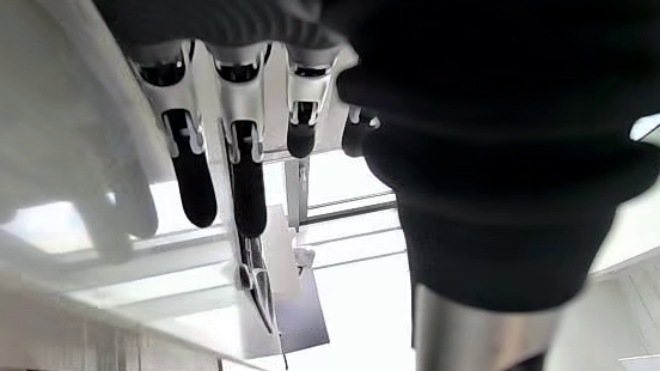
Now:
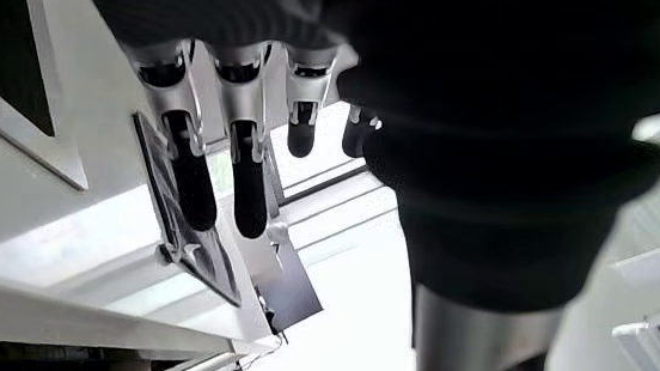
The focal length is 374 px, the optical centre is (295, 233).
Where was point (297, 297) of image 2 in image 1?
[306, 323]
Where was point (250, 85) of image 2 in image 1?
on the gripper
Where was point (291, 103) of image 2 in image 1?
on the gripper
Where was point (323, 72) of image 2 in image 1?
on the gripper
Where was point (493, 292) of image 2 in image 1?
on the gripper
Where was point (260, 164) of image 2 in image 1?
on the gripper
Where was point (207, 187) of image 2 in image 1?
on the gripper
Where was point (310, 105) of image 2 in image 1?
on the gripper
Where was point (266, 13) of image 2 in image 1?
on the gripper
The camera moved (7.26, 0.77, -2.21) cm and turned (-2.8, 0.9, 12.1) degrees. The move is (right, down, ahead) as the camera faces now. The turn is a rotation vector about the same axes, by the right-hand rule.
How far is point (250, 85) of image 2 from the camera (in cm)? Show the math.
Match in image 1: it moves with the camera, so can't triangulate
Depth by eye ≈ 12.9 cm
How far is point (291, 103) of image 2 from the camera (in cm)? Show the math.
Match in image 1: it moves with the camera, so can't triangulate
Depth by eye ≈ 15.0 cm
